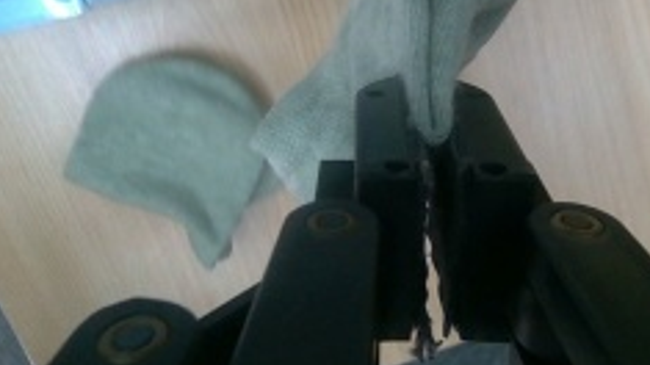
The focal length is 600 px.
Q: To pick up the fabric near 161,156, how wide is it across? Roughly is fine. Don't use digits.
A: Eight centimetres
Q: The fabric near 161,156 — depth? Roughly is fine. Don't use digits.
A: Twenty-six centimetres
